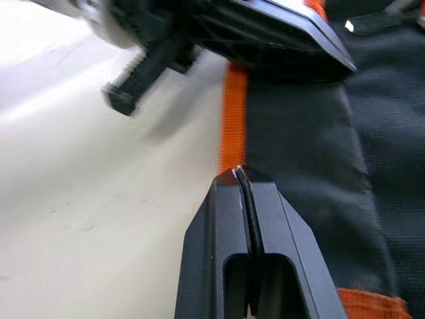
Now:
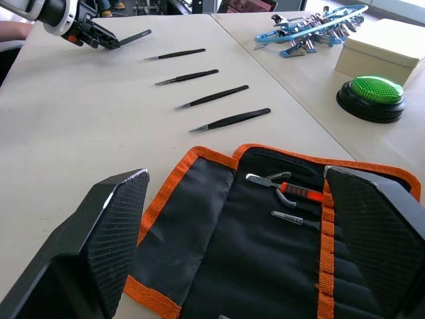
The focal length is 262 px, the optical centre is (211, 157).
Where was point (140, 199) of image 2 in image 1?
on the gripper
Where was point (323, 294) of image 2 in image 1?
out of view
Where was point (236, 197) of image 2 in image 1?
[358, 67]
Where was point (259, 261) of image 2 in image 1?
out of view
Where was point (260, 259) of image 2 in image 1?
out of view
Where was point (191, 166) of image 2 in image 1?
hidden
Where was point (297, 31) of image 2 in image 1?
out of view
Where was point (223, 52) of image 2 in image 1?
out of view
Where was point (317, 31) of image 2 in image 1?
out of view
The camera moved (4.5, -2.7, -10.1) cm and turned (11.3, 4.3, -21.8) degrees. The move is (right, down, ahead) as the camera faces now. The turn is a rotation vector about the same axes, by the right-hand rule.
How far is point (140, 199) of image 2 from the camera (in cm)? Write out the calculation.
Match in image 1: it moves with the camera, so can't triangulate
Depth ≈ 9.4 cm
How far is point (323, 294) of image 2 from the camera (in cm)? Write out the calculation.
Match in image 1: out of view, so can't triangulate
Depth ≈ 17.4 cm
